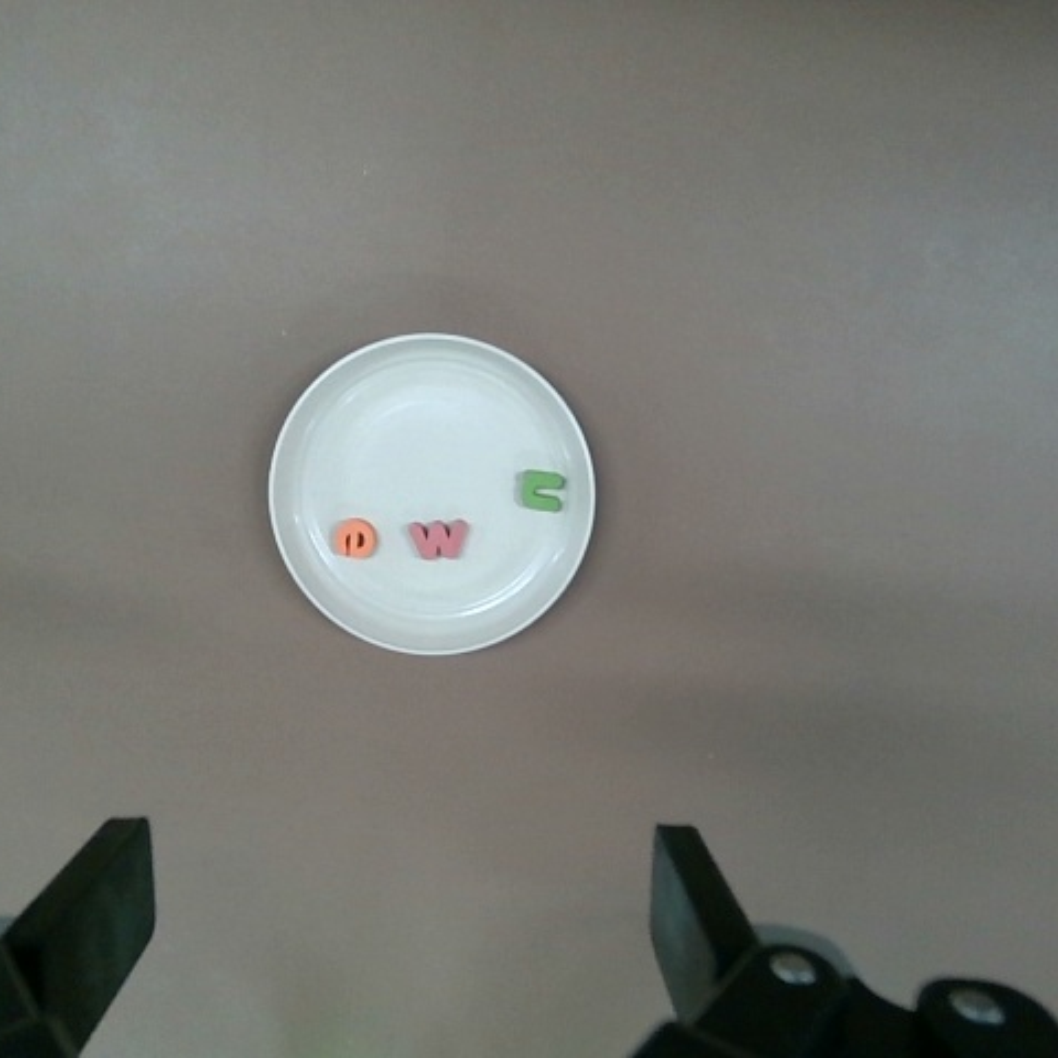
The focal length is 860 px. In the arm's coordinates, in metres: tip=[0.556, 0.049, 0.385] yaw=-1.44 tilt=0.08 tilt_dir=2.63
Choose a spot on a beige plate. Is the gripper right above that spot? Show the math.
Beige plate: pixel (417, 422)
Where the gripper would land: (473, 516)
Gap right in the picture ≈ -0.033 m
Gap up in the picture ≈ 0.060 m
Picture right, in the arm's axes = (cos(yaw), sin(yaw)) = (cos(-1.44), sin(-1.44)) = (0.130, -0.991)
Picture up, in the arm's axes = (-sin(yaw), cos(yaw)) = (0.991, 0.130)
Move = gap right · picture right + gap up · picture up = -0.033 · (0.130, -0.991) + 0.060 · (0.991, 0.130) = (0.055, 0.041) m
Goal = tip + move = (0.556, 0.049) + (0.055, 0.041) = (0.611, 0.090) m
Distance to move = √(0.055² + 0.041²) = 0.069 m
Lined up (within 0.02 m)? 0.069 ≥ 0.02, so no
